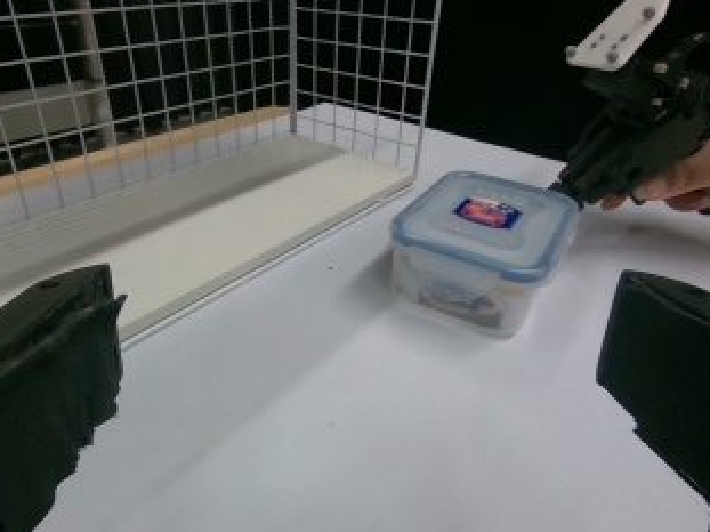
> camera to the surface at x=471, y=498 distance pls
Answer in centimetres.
It's 20.7 cm away.
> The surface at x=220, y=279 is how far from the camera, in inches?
I'd say 12.1 in.
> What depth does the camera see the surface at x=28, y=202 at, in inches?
The camera is 14.4 in from the surface at x=28, y=202.
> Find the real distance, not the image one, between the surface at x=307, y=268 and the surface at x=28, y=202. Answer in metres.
They're about 0.229 m apart.
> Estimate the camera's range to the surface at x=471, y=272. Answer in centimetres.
Roughly 28.2 cm from the viewpoint.
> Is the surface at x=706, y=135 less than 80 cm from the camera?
yes
